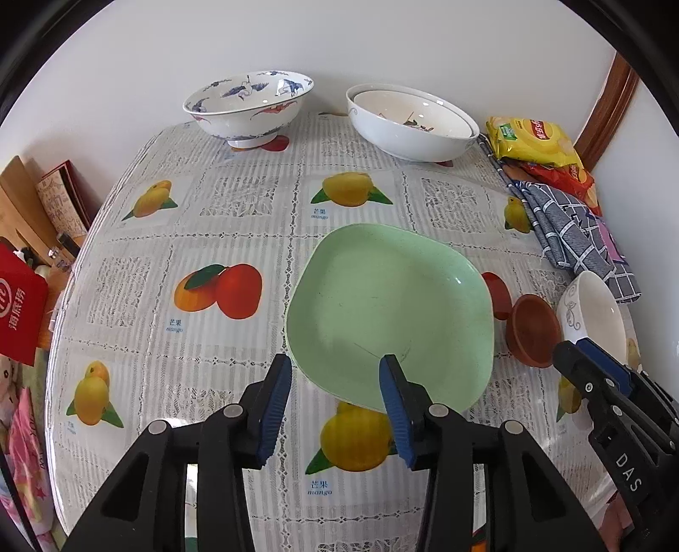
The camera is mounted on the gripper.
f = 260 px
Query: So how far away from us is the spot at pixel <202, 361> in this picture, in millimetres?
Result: about 182 millimetres
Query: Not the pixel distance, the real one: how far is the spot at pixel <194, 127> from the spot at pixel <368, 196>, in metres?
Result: about 0.348 metres
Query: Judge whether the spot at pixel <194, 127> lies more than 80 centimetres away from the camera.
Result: no
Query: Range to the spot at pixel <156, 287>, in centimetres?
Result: about 20.5 centimetres
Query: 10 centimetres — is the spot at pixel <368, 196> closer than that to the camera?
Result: no
